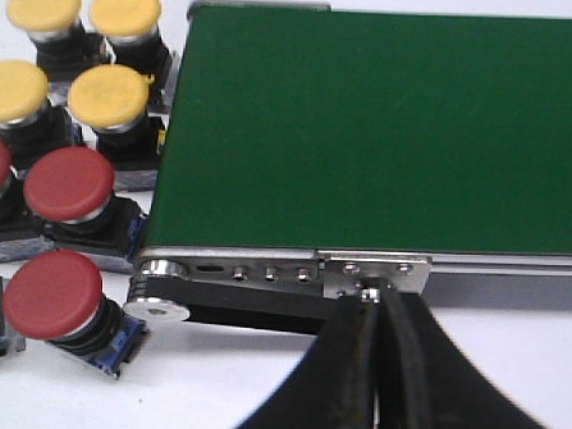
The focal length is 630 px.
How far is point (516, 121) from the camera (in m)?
0.321
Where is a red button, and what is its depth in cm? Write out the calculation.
Location: (54, 295)
Opposite edges: (24, 266), (82, 324)
Apparent size = sqrt((82 - 24)^2 + (324 - 266)^2) = 82 px
Actual size: about 3.6 cm
Distance = focal length * actual size / apparent size = 630 * 3.6 / 82 = 27.7 cm
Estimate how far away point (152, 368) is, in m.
0.320
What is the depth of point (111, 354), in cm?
29.9
